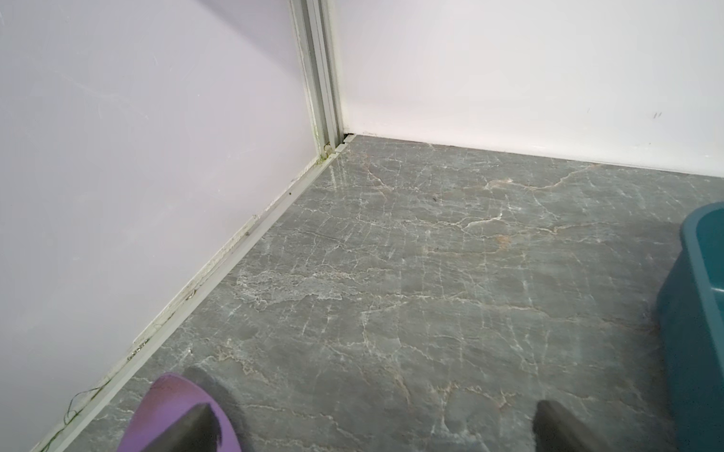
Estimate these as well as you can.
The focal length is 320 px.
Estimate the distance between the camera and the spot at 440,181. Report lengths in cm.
36.4 centimeters
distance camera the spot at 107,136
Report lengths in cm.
25.5 centimeters
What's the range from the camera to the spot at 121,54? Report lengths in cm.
25.4 centimeters
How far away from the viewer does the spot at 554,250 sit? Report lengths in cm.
26.7 centimeters
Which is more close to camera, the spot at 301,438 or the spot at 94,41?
The spot at 301,438
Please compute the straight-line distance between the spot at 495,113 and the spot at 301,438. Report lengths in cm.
39.3 centimeters
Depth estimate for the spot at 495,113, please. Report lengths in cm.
40.9 centimeters
